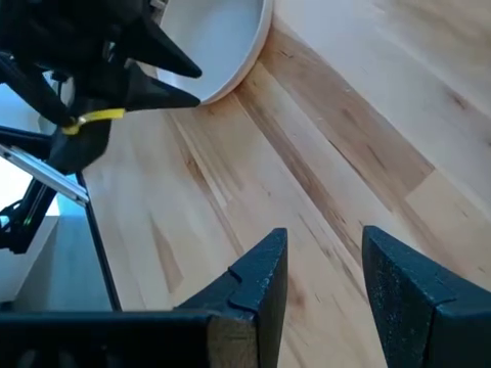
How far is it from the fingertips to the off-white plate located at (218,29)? 0.355 m.
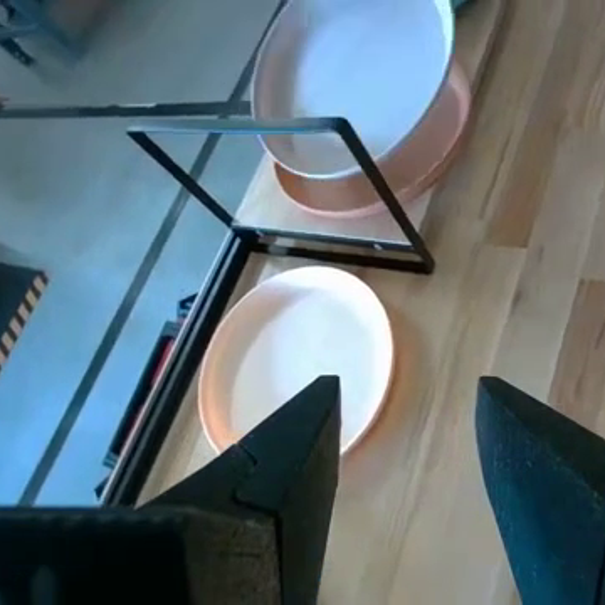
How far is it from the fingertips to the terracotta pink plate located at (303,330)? 0.391 m.
